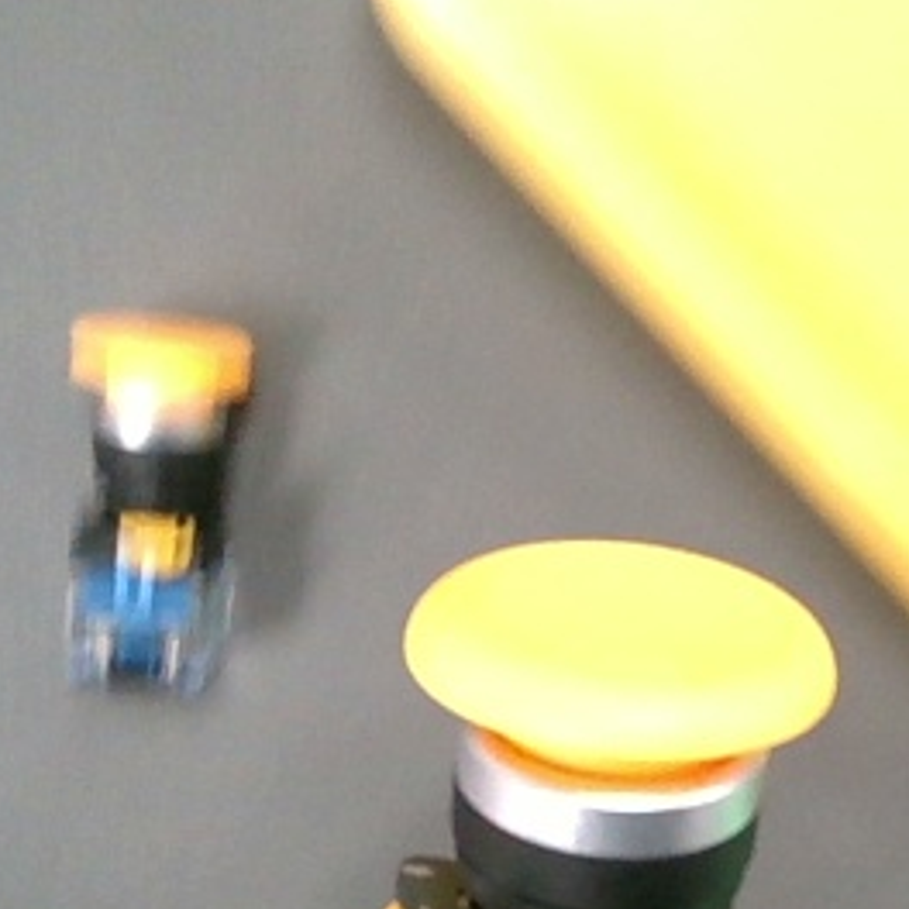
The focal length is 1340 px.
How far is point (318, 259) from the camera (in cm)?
31.4
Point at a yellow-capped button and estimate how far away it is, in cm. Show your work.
Position in the image: (624, 659)
Edges: (408, 659), (831, 659)
Apparent size = 831 - 408 = 423 px
Actual size ≈ 3.8 cm
Depth = focal length * actual size / apparent size = 1340 * 3.8 / 423 = 12.0 cm
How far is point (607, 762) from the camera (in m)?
0.114
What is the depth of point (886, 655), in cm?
35.3
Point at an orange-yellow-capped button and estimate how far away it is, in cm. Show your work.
Position in the image: (156, 356)
Edges: (74, 359), (253, 359)
Apparent size = 253 - 74 = 179 px
Actual size ≈ 3.9 cm
Depth = focal length * actual size / apparent size = 1340 * 3.9 / 179 = 29.2 cm
